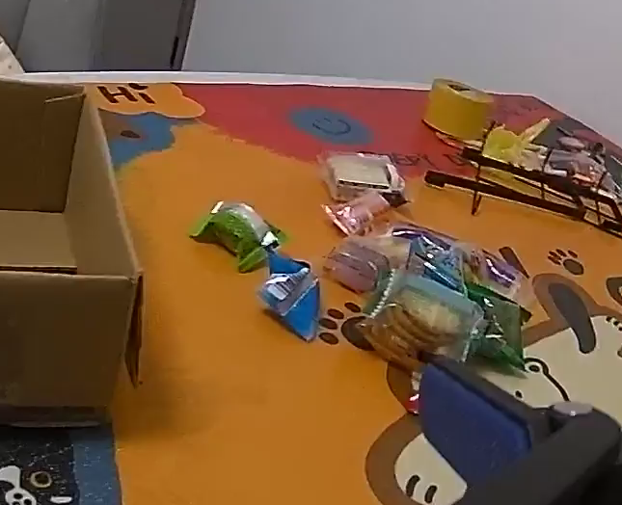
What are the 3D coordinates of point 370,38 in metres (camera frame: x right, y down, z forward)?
(0.145, -0.485, 1.594)

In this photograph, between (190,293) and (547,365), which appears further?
(547,365)

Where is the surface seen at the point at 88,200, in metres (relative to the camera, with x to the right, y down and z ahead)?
(-0.129, -0.030, 0.404)

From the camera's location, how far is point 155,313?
17.33 inches

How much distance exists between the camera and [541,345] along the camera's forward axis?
1.752 feet

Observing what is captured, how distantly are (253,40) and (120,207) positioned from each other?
1762 mm

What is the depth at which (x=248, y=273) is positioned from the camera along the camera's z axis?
19.84 inches

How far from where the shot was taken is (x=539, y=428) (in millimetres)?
104

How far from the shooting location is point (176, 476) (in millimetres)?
342

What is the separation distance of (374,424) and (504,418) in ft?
1.021

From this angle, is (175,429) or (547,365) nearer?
(175,429)

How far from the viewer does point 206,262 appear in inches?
19.74

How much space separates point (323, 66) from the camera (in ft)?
5.712

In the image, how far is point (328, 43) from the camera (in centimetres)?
172.6

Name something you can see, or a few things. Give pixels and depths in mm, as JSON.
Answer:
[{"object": "counter", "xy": [194, 456], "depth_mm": 357}]

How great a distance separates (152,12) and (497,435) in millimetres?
2341

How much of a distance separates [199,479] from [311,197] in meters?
0.329

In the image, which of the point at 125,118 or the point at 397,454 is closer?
the point at 397,454
